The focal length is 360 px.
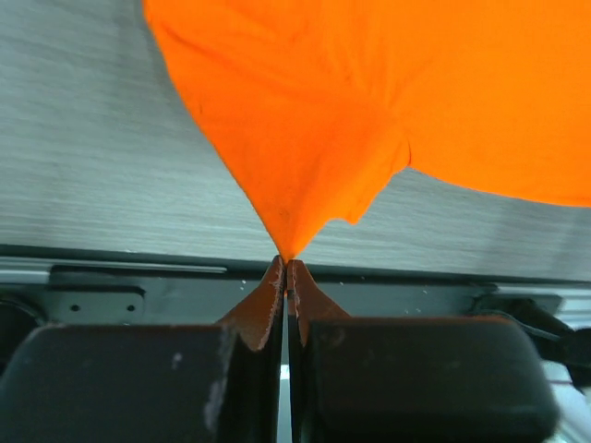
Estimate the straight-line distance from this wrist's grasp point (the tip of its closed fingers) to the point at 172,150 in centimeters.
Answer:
16.1

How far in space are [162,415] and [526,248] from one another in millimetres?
542

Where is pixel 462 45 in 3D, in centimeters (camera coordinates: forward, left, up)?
(30.7, -14.2, 15.2)

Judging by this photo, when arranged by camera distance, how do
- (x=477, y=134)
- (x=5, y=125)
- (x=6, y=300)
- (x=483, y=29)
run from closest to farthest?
(x=5, y=125), (x=6, y=300), (x=483, y=29), (x=477, y=134)

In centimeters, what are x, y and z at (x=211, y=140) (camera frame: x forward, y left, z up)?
(26.0, 6.1, 5.9)

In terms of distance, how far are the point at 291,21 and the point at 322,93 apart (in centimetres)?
5.4

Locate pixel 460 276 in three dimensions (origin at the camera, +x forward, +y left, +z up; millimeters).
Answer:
(446, -203, -65)

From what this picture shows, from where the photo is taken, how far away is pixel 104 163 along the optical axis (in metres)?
0.251

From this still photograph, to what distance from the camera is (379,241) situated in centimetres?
37.3

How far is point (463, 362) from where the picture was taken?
3.2 centimetres

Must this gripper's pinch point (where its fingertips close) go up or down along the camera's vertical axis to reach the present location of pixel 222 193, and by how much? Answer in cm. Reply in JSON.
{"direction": "up", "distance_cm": 4.2}

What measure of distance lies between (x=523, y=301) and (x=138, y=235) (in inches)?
19.91

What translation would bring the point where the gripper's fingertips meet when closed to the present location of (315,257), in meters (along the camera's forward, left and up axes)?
(0.203, -0.022, -0.015)

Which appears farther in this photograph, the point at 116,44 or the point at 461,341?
the point at 116,44

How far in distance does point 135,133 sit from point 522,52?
0.343 metres

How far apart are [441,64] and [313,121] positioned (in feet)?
0.422

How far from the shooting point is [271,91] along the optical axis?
10.24 inches

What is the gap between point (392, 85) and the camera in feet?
0.976

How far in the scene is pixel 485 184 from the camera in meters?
0.379

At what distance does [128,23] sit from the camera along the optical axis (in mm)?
224

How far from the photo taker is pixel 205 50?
236 mm

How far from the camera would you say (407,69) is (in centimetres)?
29.8

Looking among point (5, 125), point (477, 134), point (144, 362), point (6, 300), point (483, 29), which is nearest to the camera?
point (144, 362)

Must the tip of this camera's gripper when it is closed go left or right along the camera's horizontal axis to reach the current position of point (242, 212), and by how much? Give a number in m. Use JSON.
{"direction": "left", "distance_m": 0.042}

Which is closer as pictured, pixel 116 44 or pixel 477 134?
pixel 116 44

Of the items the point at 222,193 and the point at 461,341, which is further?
the point at 222,193

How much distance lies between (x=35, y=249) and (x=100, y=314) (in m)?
0.071
